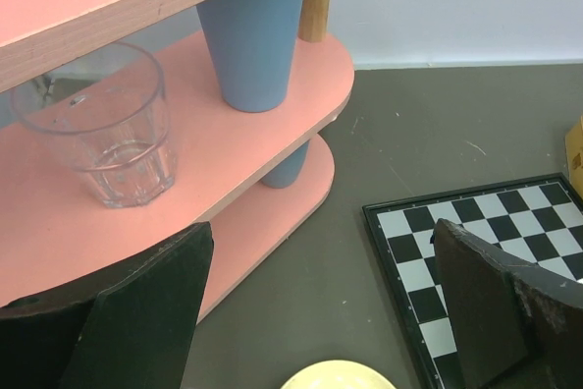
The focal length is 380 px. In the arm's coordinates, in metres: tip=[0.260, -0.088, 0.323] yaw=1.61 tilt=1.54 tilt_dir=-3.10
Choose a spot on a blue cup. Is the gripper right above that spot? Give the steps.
Blue cup: at (249, 23)
Going straight down, the gripper lands at: (295, 383)
Offset right in the picture ≈ -0.050 m
Offset up in the picture ≈ 0.171 m
Picture right, in the arm's axes = (cos(yaw), sin(yaw)) = (cos(1.61), sin(1.61)) = (-0.039, 0.999)
Picture up, in the arm's axes = (-sin(yaw), cos(yaw)) = (-0.999, -0.039)
Move = offset right × picture right + offset up × picture up = -0.050 × (-0.039, 0.999) + 0.171 × (-0.999, -0.039) = (-0.169, -0.057) m
Goal = tip + move = (0.260, -0.088) + (-0.169, -0.057) = (0.091, -0.145) m
Distance to move = √((-0.169)² + (-0.057)²) = 0.178 m
Lined up (within 0.02 m)? 0.178 ≥ 0.02, so no
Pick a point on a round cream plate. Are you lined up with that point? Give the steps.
Round cream plate: at (330, 387)
Going straight down, the gripper lands at: (295, 383)
Offset right in the picture ≈ 0.035 m
Offset up in the picture ≈ -0.001 m
Picture right, in the arm's axes = (cos(yaw), sin(yaw)) = (cos(1.61), sin(1.61)) = (-0.039, 0.999)
Picture up, in the arm's axes = (-sin(yaw), cos(yaw)) = (-0.999, -0.039)
Move = offset right × picture right + offset up × picture up = 0.035 × (-0.039, 0.999) + (-0.001) × (-0.999, -0.039) = (0.000, 0.035) m
Goal = tip + move = (0.260, -0.088) + (0.000, 0.035) = (0.260, -0.053) m
Distance to move = √(0.000² + 0.035²) = 0.035 m
Lined up (within 0.02 m)? 0.035 ≥ 0.02, so no
